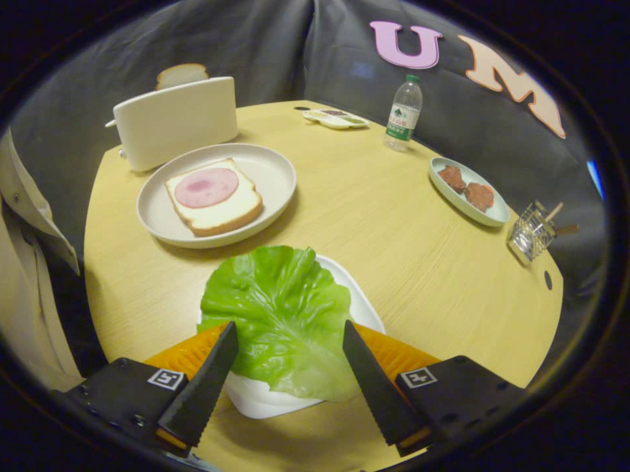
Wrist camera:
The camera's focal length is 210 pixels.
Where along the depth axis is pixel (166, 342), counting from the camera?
135 mm.
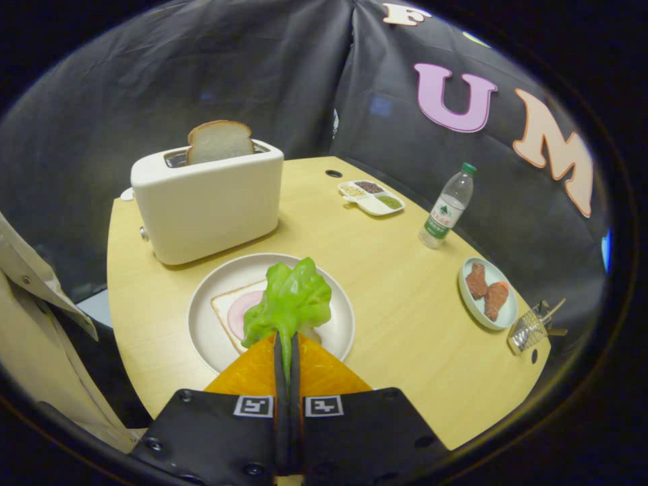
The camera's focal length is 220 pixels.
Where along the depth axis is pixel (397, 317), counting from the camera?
314 mm.
